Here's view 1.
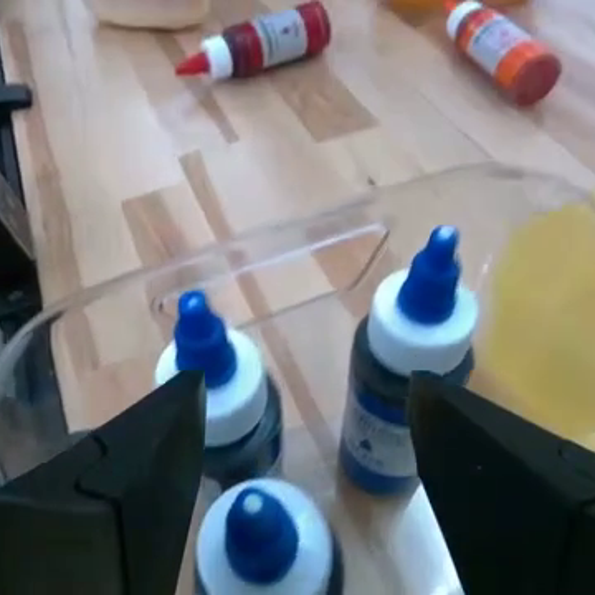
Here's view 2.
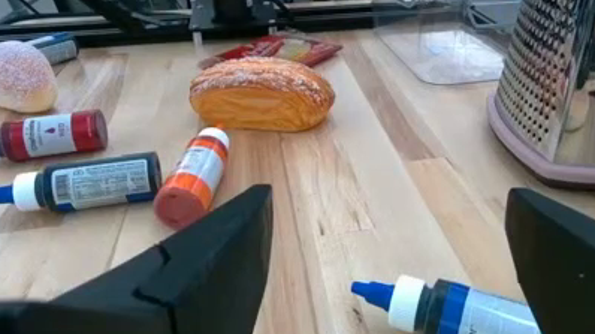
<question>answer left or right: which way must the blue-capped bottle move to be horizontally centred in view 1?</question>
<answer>left</answer>
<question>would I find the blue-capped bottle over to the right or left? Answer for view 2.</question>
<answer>right</answer>
